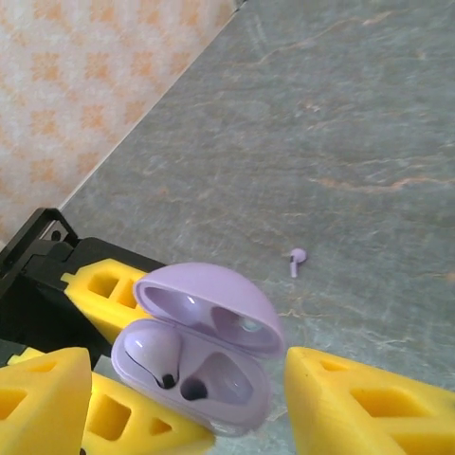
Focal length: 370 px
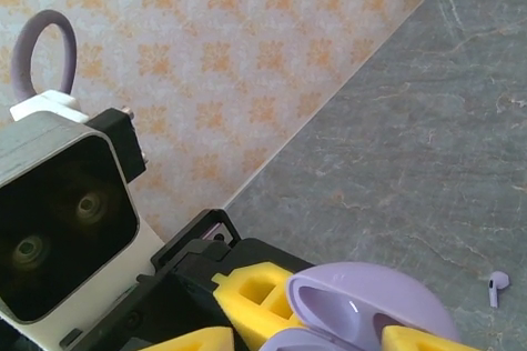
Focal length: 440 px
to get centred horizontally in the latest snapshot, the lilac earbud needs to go left.
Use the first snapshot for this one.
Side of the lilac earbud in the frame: left.
